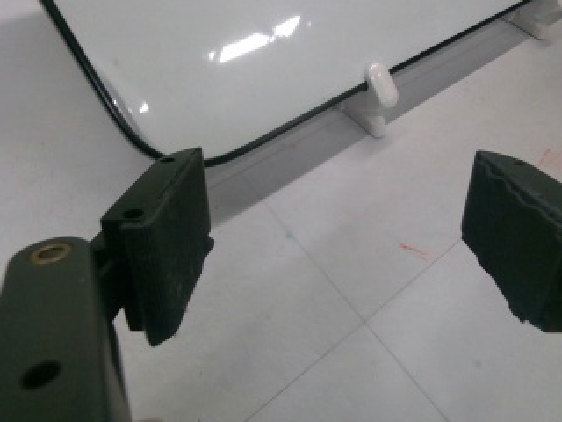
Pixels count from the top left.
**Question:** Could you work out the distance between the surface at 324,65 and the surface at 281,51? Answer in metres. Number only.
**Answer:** 0.021

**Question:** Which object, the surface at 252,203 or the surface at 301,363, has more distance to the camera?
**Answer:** surface at 252,203

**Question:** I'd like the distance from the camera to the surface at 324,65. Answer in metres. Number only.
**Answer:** 0.172

